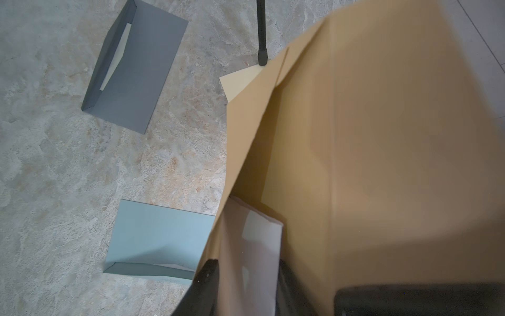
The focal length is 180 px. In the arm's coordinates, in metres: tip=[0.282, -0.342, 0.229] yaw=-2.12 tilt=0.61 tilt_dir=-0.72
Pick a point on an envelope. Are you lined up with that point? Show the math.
Envelope: pixel (146, 32)
Going straight down, the gripper lands at: (231, 213)
Error right in the image ≈ -0.153 m
Error up in the image ≈ 0.304 m
Image right, in the arm's axes = (cos(yaw), sin(yaw)) = (cos(-2.12), sin(-2.12)) = (-0.522, -0.853)
Image up, in the arm's axes = (-sin(yaw), cos(yaw)) = (0.853, -0.522)
Move = error right × image right + error up × image up = -0.153 × (-0.522, -0.853) + 0.304 × (0.853, -0.522) = (0.339, -0.028) m
New position = tip + move = (0.282, -0.342) + (0.339, -0.028) = (0.621, -0.370) m
Length of the move = √(0.339² + (-0.028)²) = 0.340 m
Lined up (within 0.02 m)? 0.340 ≥ 0.02, so no
